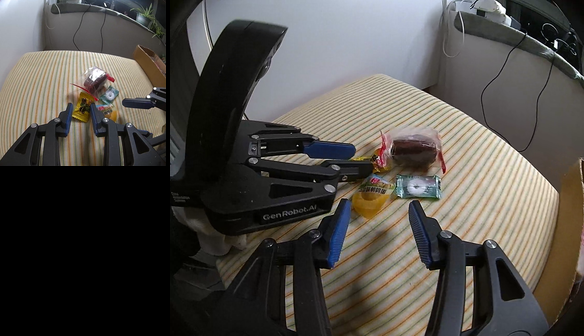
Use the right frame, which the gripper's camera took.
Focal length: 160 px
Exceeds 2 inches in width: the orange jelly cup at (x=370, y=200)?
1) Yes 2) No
2) No
